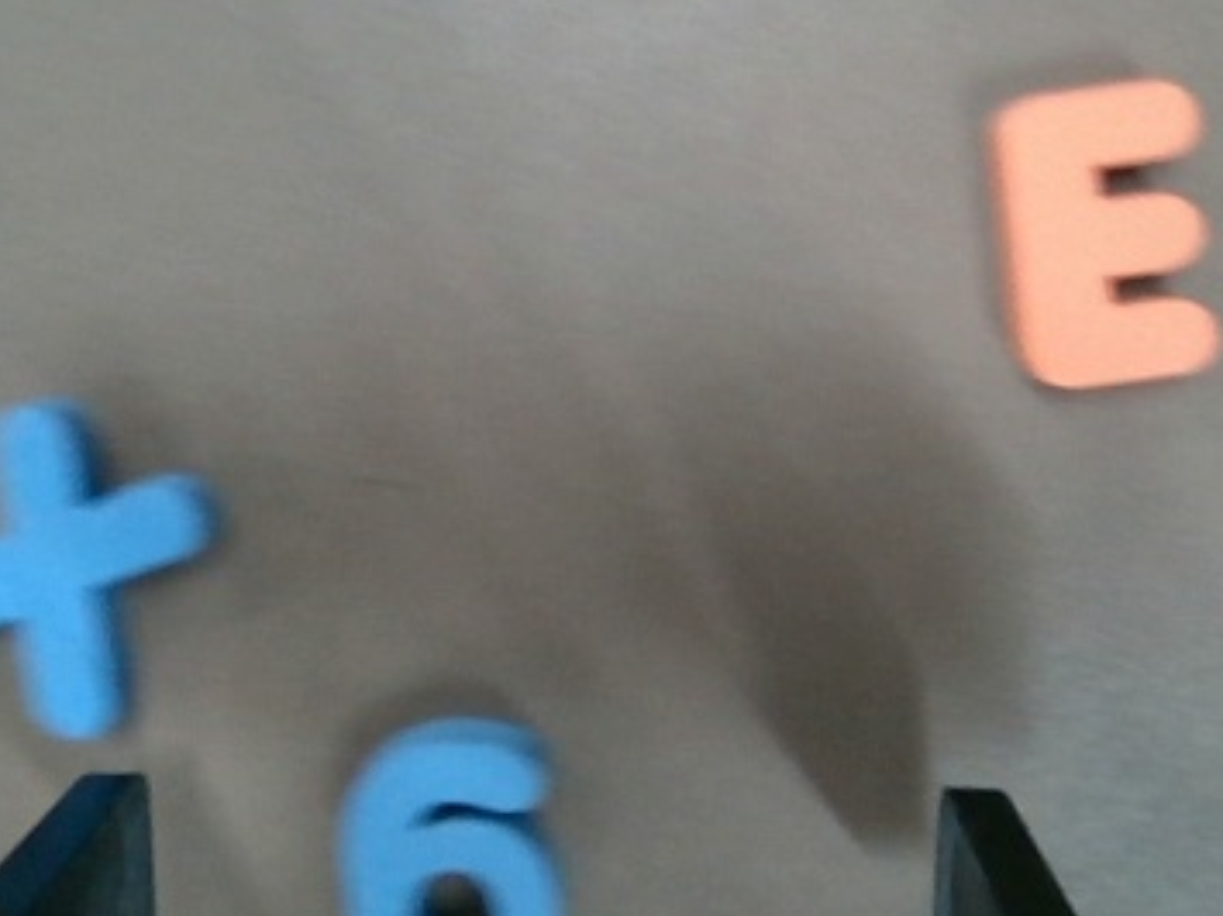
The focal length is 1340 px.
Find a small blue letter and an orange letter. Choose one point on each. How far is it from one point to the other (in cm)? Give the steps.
Small blue letter: at (456, 907), depth ≈ 15.9 cm
Orange letter: at (1076, 235), depth ≈ 14.3 cm
Offset in the image plane ≈ 10.5 cm
Depth offset = 15.9 - 14.3 = 1.6 cm
Total distance = sqrt(offset in the image plane^2 + depth offset^2) = sqrt(10.5^2 + 1.6^2) = 10.6 cm
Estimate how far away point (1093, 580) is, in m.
0.154
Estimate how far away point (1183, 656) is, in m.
0.155
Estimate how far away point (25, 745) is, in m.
0.159
